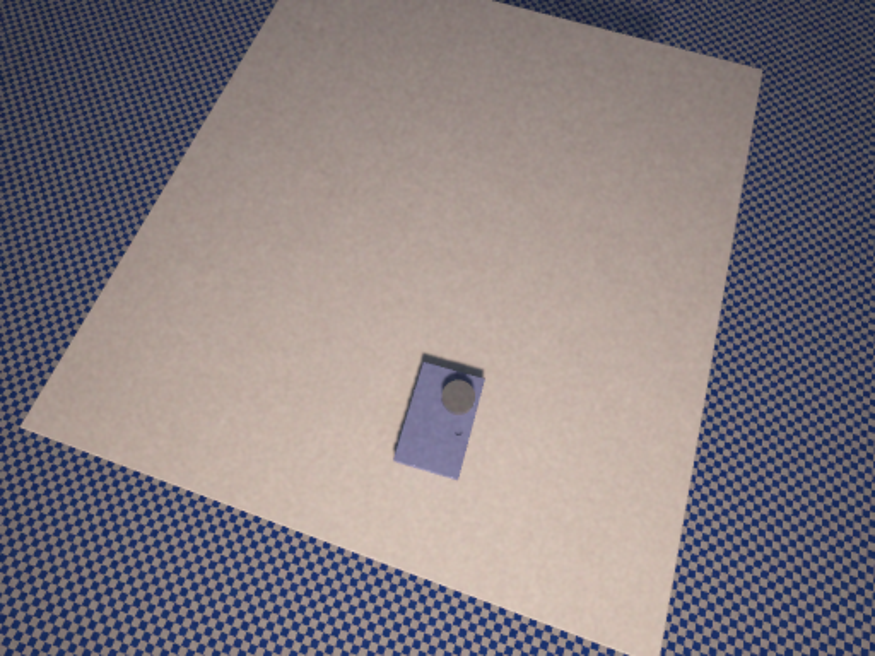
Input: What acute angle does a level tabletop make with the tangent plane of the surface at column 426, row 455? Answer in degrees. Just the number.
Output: 0
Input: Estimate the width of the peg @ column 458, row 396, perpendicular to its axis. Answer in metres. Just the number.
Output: 0.04
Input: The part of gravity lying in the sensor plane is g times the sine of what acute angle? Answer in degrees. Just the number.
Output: 20
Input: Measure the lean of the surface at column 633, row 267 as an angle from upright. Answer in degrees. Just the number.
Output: 90
